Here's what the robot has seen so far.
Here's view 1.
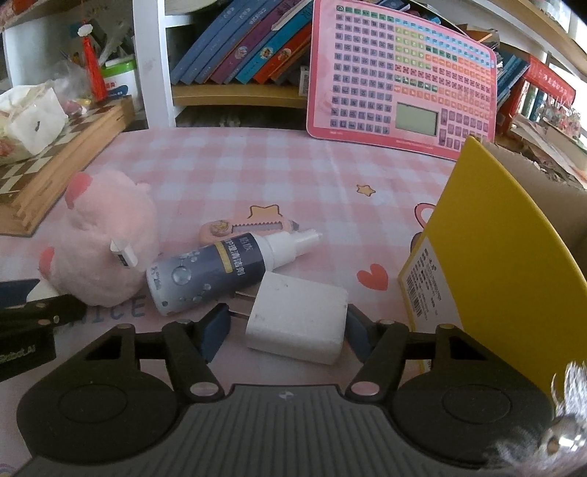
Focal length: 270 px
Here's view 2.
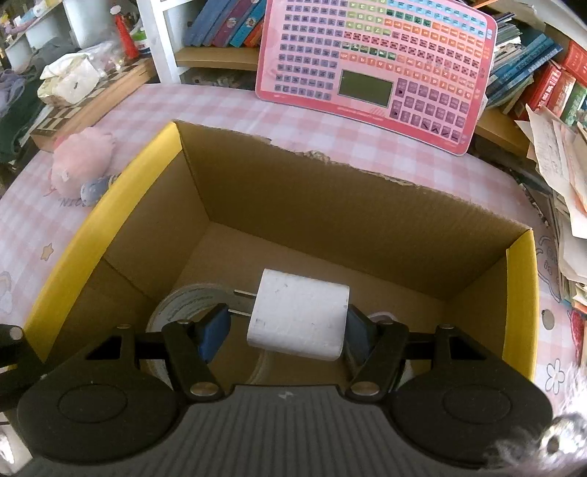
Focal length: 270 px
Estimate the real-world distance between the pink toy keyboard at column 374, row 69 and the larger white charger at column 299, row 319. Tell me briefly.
Approximately 12.8 inches.

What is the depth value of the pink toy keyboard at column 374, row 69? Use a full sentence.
The pink toy keyboard at column 374, row 69 sits about 11.4 inches away.

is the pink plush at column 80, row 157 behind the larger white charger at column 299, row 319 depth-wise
Yes

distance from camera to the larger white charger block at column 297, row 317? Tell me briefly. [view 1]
It's about 5.3 inches away.

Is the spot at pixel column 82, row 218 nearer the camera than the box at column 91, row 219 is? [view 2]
No

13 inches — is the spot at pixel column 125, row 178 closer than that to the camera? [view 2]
Yes

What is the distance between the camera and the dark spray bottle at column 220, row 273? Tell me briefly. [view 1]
About 6.1 inches.

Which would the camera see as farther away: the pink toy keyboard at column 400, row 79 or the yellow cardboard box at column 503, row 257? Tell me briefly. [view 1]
The pink toy keyboard is deeper.

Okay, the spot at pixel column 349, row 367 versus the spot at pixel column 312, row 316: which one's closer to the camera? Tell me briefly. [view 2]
That would be the spot at pixel column 312, row 316.

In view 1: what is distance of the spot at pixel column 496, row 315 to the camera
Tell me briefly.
It's 3.4 inches away.

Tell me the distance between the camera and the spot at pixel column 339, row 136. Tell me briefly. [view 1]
Its depth is about 13.2 inches.

